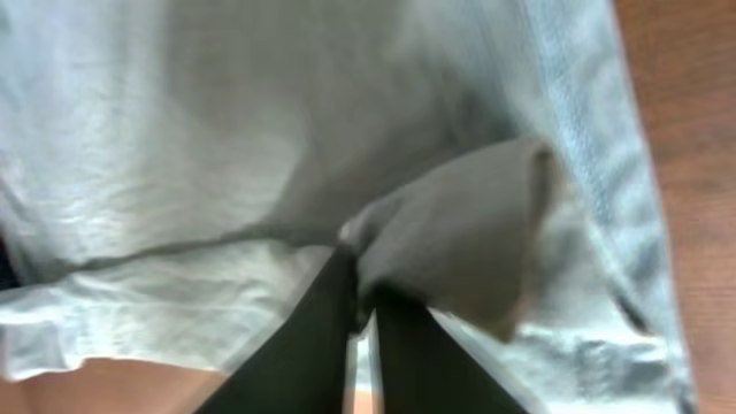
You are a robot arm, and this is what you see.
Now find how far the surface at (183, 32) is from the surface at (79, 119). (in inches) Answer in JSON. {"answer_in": 6.5}
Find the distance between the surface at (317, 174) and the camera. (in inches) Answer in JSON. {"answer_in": 6.9}
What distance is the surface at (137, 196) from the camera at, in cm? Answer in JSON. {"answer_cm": 27.8}
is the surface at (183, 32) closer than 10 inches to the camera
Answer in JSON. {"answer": true}
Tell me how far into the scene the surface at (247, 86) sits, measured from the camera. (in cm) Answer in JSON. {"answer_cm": 18.6}
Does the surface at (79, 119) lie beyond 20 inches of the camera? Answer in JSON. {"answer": false}
